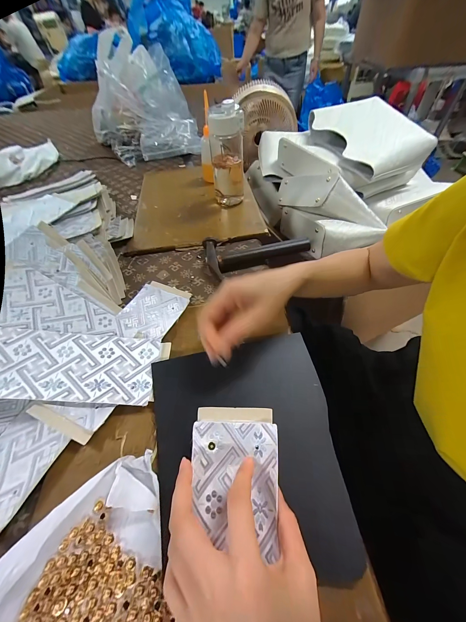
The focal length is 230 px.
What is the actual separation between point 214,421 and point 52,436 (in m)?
0.201

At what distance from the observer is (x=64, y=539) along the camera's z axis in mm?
220

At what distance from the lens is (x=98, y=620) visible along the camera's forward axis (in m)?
0.188

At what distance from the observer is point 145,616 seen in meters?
0.188

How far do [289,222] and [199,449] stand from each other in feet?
2.327

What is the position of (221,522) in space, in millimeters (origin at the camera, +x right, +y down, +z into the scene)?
(-10, 193, 211)

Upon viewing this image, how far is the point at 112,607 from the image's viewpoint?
19.2 centimetres

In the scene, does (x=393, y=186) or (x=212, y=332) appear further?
(x=393, y=186)

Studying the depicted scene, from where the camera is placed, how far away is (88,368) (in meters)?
0.305

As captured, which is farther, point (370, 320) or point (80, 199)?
point (370, 320)

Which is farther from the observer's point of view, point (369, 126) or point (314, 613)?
point (369, 126)

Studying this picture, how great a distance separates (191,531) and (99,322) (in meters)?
0.284

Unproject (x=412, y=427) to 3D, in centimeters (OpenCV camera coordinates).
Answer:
(28.6, 18.5, 36.9)

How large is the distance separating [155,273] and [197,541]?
0.406 m

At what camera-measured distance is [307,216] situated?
0.670m

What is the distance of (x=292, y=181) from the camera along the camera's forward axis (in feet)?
2.442

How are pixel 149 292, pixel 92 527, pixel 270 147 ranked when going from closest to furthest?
pixel 92 527, pixel 149 292, pixel 270 147

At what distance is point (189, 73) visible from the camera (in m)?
1.823

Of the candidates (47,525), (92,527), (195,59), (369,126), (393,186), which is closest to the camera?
(47,525)

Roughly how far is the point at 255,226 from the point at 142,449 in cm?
46.1

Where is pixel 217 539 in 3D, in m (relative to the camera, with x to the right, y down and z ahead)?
(-0.014, 0.201, 0.204)

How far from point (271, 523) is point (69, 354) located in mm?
304

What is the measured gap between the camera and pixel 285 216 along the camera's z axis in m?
0.786
